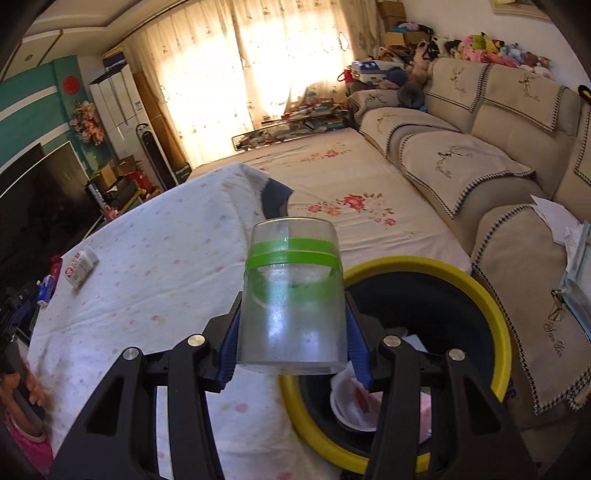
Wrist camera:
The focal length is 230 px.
**Question:** Which would the camera see as farther away: the point at (341,220) or the point at (210,132)?
**Answer:** point at (210,132)

**Question:** Give me the depth of the point at (414,162). (Unit: cm)
**Answer:** 101

**Question:** Work out whether the point at (429,72) or the point at (183,144) is the more distant one.
**Answer:** point at (183,144)

